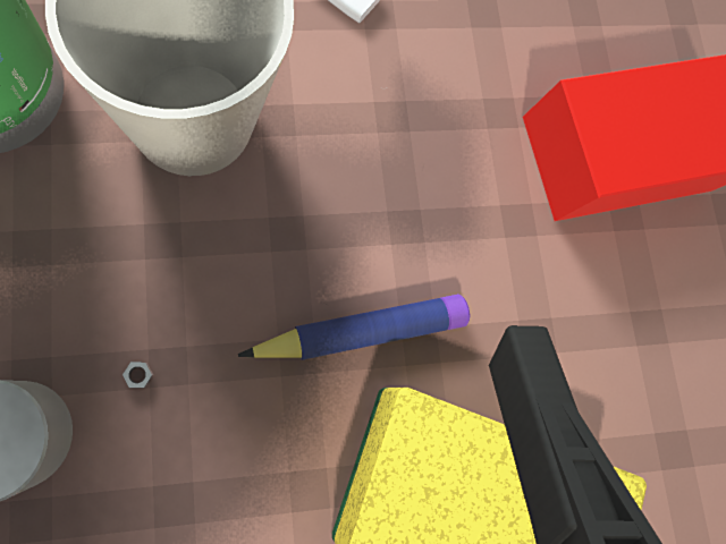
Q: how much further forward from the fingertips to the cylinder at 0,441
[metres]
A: Roughly 0.017 metres ahead of the tips.
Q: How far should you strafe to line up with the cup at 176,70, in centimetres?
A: Roughly 4.1 centimetres to the left.
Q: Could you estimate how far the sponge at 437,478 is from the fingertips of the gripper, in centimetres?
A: Around 11.4 centimetres to the sponge at 437,478.
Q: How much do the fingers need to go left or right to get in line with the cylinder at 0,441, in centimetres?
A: Approximately 8.5 centimetres to the left.
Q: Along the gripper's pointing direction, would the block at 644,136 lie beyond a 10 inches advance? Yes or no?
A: No
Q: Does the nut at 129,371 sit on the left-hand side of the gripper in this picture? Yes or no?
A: Yes
